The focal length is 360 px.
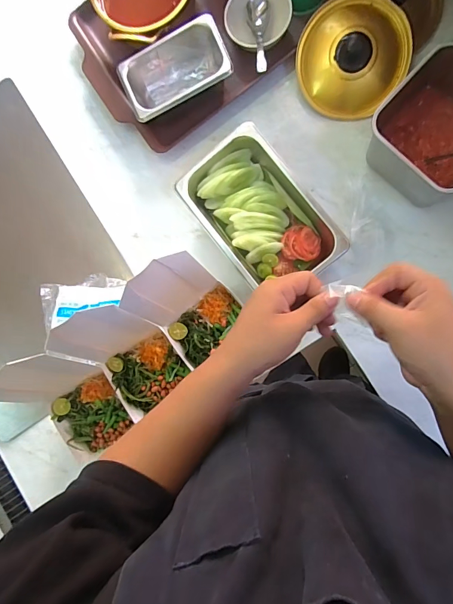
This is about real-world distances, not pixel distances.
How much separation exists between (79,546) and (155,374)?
1.175 ft

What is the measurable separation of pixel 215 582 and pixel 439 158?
60.5cm

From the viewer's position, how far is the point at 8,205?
73.8 centimetres

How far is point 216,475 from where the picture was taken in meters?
0.284

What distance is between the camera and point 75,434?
0.627m

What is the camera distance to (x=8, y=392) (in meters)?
0.538

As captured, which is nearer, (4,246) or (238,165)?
(238,165)

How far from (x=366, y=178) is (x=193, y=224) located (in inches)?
11.65

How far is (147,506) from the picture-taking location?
30.3cm

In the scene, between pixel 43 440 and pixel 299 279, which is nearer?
pixel 299 279

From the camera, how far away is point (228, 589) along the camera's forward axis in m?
0.177

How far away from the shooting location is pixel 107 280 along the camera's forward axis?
0.634 meters

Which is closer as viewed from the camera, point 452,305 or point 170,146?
point 452,305

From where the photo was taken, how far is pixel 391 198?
0.570 meters

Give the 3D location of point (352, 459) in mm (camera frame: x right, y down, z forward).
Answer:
(90, 113, 244)

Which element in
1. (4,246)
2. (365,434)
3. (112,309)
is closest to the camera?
(365,434)

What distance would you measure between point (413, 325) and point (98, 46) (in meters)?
0.725

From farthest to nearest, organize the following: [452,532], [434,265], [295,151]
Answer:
[295,151] → [434,265] → [452,532]

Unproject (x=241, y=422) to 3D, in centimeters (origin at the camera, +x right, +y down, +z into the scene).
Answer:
(1.5, 12.0, 34.7)

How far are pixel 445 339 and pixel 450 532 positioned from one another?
14.6 centimetres

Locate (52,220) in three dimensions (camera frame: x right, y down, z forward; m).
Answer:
(-0.331, -0.152, 0.723)

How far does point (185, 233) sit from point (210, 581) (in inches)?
21.73

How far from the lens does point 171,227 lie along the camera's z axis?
66.5 cm
